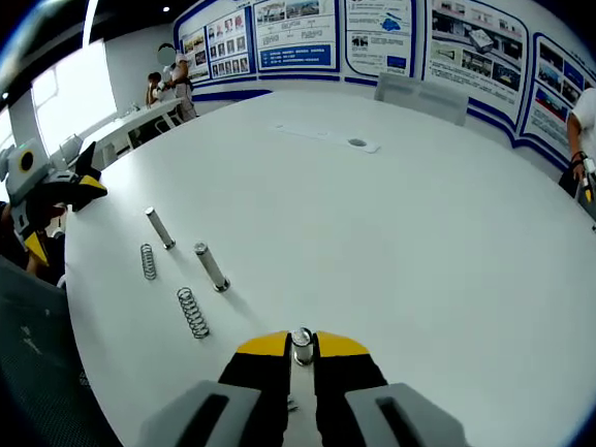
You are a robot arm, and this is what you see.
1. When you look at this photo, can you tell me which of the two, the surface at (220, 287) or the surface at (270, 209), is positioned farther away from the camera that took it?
the surface at (270, 209)
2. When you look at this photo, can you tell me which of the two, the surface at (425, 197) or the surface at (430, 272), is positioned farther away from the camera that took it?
the surface at (425, 197)
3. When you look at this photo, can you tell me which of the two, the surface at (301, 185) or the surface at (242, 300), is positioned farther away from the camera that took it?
the surface at (301, 185)
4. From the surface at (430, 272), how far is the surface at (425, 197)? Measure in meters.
0.140 m
